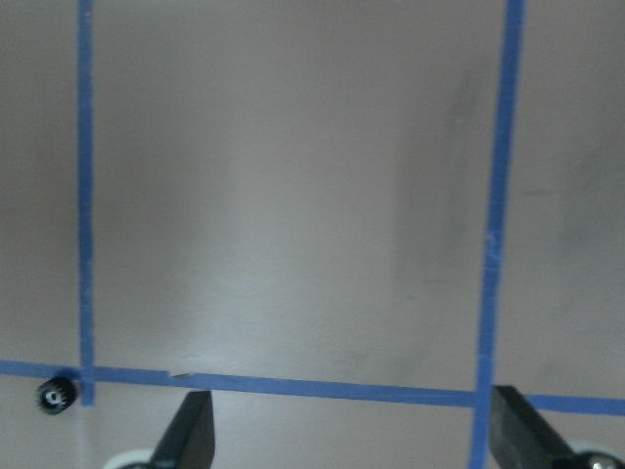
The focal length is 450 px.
Work out how far left or right the small black toothed bearing gear seen at (57, 393) is from the claw. (Unit: inches) Don't use digits.
Answer: Seven inches to the left.
So how far away from us is the small black toothed bearing gear seen at (57, 393) in this picture? (Unit: inches) Don't use digits.
Answer: Eleven inches.
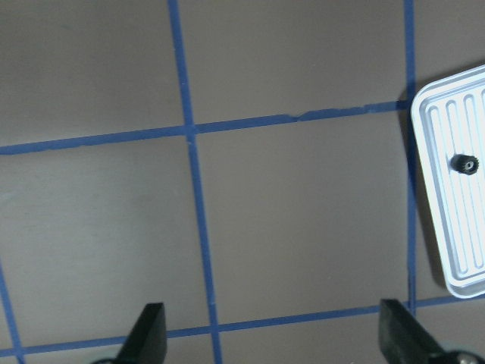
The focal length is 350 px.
Work out how far left or right the silver ribbed metal tray seen at (449, 108) is from the claw. (Unit: inches) Don't use digits.
Answer: Eight inches to the right.
So how far away from us is the silver ribbed metal tray seen at (449, 108) in this picture? (Unit: inches) Don't use digits.
Answer: Fifteen inches.
